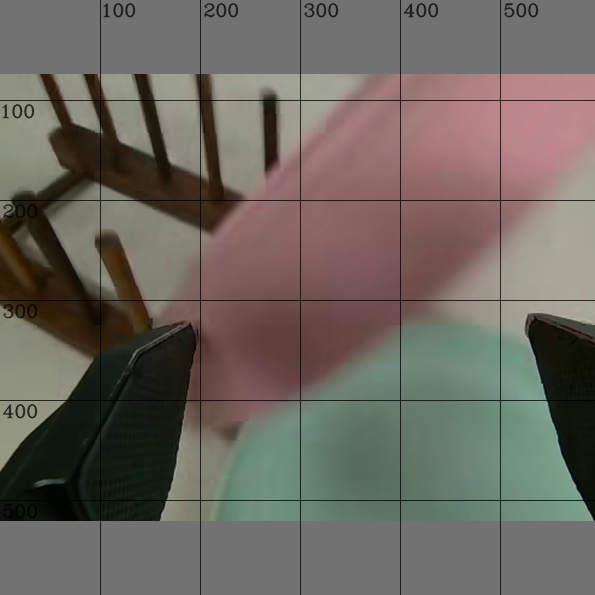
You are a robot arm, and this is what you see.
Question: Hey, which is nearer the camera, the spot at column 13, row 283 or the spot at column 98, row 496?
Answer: the spot at column 98, row 496

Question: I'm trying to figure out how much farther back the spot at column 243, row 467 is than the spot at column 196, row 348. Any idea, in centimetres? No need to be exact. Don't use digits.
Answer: ten centimetres

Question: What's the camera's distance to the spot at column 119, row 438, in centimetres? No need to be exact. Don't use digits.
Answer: seven centimetres

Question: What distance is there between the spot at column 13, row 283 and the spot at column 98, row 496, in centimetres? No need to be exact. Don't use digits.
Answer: twenty-three centimetres

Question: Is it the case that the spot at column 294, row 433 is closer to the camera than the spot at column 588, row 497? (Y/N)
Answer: N

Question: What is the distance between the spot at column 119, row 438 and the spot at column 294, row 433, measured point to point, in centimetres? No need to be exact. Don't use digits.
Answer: sixteen centimetres

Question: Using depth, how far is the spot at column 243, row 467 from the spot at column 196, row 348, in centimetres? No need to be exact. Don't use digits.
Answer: twelve centimetres

